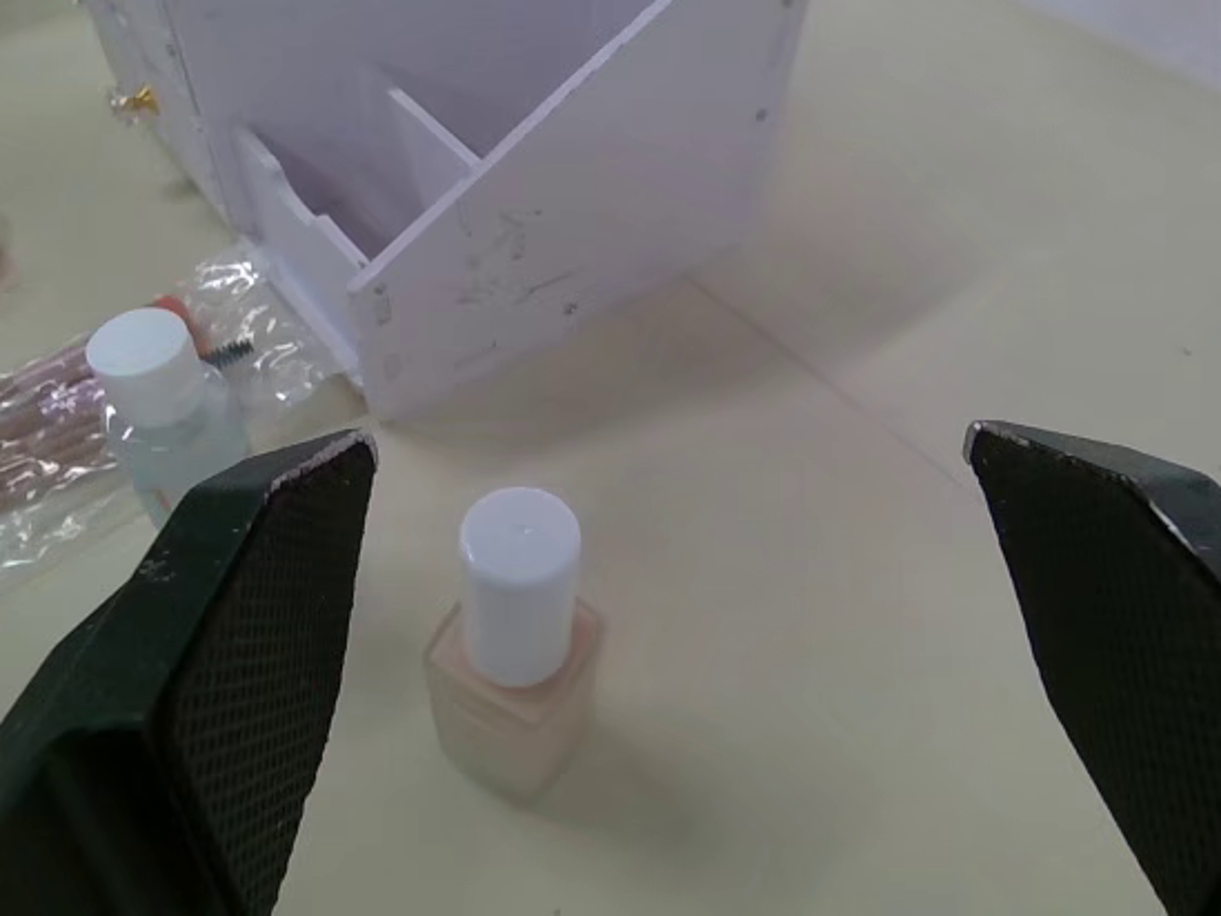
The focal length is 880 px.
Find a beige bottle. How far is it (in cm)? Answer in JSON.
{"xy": [510, 661], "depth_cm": 18.5}
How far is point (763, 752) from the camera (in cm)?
24.4
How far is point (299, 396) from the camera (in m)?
0.32
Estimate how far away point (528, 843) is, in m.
0.23
